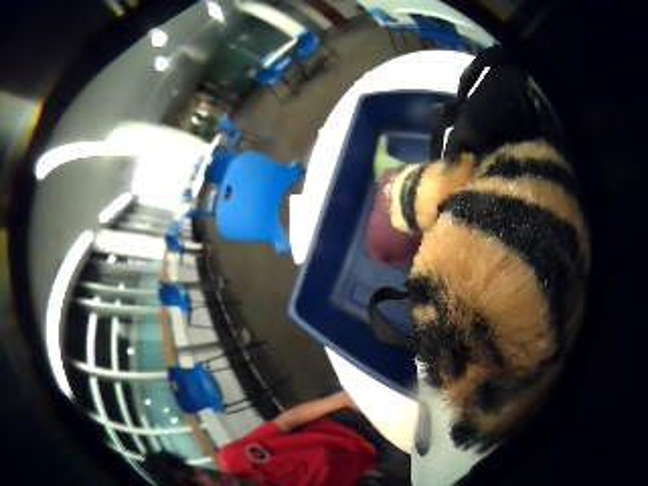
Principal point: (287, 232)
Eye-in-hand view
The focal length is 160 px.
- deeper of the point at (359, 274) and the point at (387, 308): The point at (359, 274)
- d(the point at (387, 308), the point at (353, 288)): 7.1 centimetres
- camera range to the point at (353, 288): 26.3 centimetres
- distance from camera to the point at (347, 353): 16.0 centimetres
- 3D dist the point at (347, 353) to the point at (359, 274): 13.9 centimetres
